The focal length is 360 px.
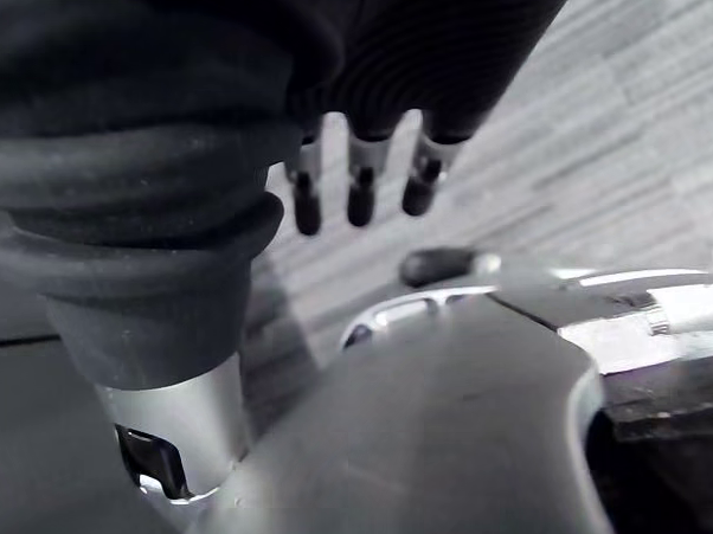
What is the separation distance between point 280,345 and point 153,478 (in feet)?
1.71

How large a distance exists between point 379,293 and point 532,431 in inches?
19.37

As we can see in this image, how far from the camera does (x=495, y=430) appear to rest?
3.91 inches

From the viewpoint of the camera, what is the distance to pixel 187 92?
0.05 meters

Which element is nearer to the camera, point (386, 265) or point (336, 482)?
point (336, 482)

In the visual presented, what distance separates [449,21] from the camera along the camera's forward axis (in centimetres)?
8.2

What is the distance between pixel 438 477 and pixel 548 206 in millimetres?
523

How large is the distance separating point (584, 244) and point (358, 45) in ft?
1.74

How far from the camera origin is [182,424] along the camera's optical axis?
111 mm

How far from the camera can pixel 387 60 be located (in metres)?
0.10

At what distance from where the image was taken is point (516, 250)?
53.5 cm

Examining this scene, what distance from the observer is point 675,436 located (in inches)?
3.85

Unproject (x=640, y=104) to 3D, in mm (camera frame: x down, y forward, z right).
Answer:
(-219, 505, 382)

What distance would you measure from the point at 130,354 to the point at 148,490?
0.09 m

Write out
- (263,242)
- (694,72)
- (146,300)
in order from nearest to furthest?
(146,300)
(263,242)
(694,72)

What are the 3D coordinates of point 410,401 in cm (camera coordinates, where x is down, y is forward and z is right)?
(4.6, 12.3, 1.8)

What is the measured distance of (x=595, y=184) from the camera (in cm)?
51.2

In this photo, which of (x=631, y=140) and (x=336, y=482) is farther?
(x=631, y=140)

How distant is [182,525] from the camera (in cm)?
12.5

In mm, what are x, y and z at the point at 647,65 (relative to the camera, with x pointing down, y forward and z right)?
(-273, 505, 394)

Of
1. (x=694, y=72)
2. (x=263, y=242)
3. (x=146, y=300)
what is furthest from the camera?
(x=694, y=72)

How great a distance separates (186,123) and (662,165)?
625 mm
